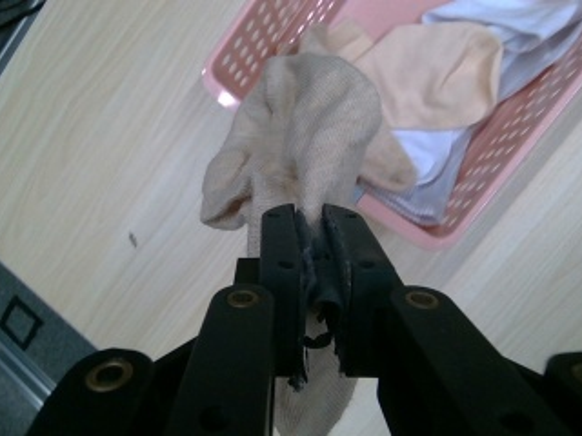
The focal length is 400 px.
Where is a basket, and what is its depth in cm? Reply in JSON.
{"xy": [270, 22], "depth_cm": 30.9}
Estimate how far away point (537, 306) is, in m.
0.325
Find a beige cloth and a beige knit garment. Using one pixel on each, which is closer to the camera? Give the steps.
Beige cloth: at (431, 66), depth ≈ 30.6 cm
Beige knit garment: at (291, 158), depth ≈ 12.8 cm
Depths: 12.8 < 30.6
Closer: beige knit garment
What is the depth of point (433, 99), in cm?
31.0
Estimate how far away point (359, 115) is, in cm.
11.8
